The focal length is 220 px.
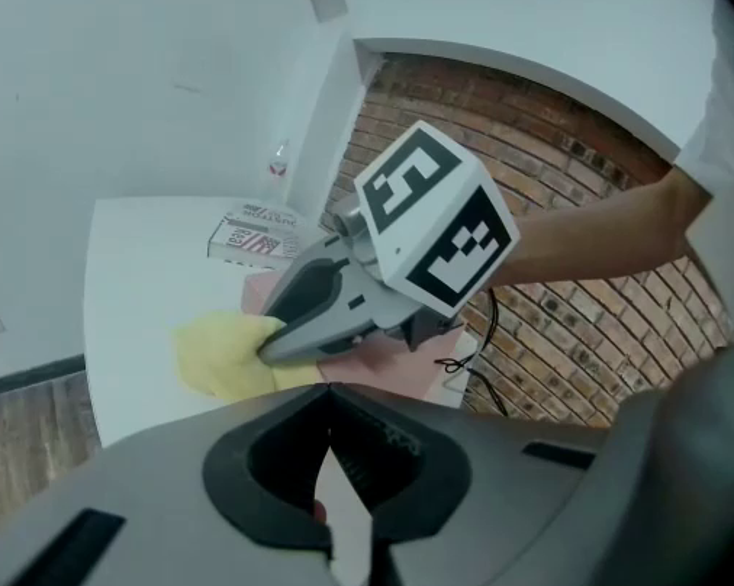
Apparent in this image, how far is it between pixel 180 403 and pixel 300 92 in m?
0.91

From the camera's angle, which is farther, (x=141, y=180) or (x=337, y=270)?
(x=141, y=180)

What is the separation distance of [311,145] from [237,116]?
0.27 m

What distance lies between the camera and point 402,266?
0.313ft

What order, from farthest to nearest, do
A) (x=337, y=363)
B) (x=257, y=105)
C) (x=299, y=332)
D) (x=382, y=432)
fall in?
(x=257, y=105)
(x=337, y=363)
(x=299, y=332)
(x=382, y=432)

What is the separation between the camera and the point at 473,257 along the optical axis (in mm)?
110

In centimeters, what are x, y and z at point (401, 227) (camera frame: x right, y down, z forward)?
(1.6, -3.0, 10.0)

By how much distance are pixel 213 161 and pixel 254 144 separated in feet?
0.49

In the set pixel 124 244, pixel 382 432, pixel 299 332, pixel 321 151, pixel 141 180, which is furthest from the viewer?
pixel 321 151

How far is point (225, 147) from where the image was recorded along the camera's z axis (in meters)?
0.51

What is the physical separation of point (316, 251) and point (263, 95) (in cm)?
72.9

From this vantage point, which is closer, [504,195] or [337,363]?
[337,363]

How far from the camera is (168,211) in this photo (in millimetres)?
370

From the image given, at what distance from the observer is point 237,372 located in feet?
0.47

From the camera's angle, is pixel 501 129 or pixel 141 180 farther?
pixel 501 129

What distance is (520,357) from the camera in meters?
0.65

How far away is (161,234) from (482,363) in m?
0.95

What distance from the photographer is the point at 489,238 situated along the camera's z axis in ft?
0.35

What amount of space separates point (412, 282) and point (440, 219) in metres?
0.03

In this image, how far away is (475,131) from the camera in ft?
1.82

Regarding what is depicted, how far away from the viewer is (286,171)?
66.7 centimetres

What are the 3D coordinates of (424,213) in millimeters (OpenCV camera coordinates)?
(25, -34, 92)

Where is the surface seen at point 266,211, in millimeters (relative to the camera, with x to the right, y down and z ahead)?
(-260, -217, 510)
